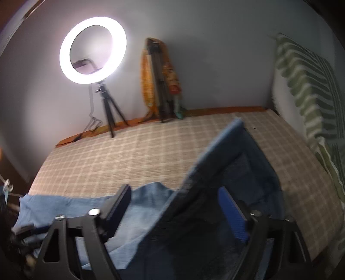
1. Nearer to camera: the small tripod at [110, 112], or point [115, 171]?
point [115, 171]
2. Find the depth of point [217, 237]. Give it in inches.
7.0 inches
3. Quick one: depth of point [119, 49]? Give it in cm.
33.3 centimetres
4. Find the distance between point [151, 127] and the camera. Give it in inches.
19.1 inches
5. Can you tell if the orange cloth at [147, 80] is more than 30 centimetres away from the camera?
yes
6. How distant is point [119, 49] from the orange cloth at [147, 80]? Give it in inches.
6.4 inches
